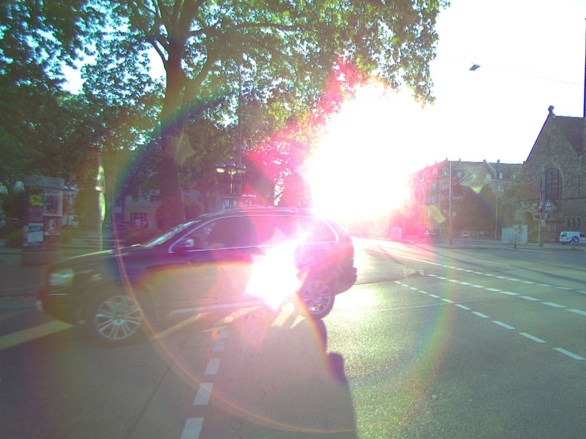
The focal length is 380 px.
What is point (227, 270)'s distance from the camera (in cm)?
544

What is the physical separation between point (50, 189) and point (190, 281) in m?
9.96

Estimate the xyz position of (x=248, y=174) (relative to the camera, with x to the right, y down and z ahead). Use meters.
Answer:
(-5.95, -5.75, 51.30)

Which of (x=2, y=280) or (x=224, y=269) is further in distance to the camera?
(x=2, y=280)

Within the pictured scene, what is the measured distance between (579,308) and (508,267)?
848 centimetres

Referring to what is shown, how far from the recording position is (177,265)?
5.26 metres

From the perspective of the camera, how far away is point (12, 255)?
47.5ft

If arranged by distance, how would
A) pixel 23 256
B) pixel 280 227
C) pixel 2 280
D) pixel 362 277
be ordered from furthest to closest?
1. pixel 23 256
2. pixel 2 280
3. pixel 362 277
4. pixel 280 227

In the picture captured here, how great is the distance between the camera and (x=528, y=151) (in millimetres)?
65980

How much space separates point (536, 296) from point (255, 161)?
44.0 meters

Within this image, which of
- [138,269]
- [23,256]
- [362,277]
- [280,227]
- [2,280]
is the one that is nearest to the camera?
[138,269]

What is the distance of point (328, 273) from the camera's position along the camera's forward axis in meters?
6.24

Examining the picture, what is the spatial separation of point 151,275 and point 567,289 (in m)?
9.59

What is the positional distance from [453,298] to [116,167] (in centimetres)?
5195

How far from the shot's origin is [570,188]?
184 ft

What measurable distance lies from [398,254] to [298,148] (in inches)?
1538

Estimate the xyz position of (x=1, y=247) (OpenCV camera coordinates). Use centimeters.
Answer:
(-1233, 116, 1680)

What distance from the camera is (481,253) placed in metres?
22.2

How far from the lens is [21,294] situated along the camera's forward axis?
8268mm

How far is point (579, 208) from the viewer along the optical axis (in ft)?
179

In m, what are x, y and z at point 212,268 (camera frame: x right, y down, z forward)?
(-1.12, 0.66, 5.35)

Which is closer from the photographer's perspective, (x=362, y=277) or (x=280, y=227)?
(x=280, y=227)

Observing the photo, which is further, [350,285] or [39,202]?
[39,202]
